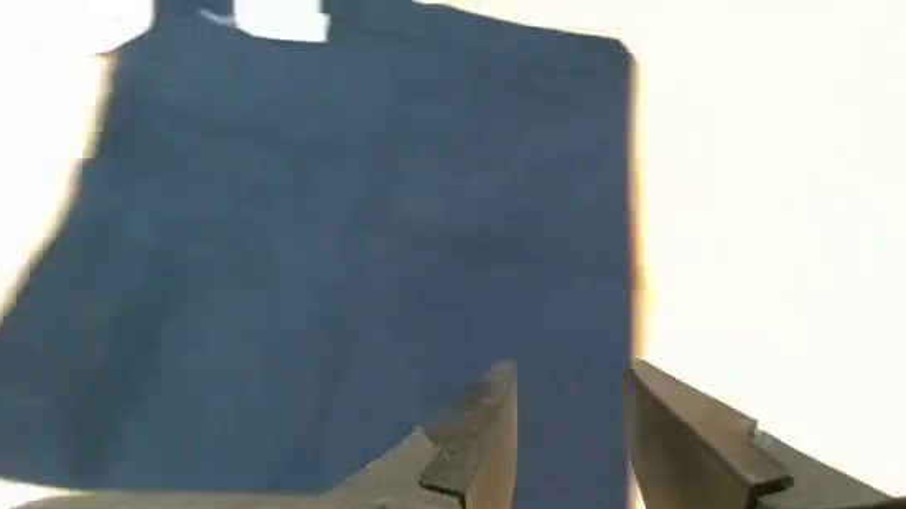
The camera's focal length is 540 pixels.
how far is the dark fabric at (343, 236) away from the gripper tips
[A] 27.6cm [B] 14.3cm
B

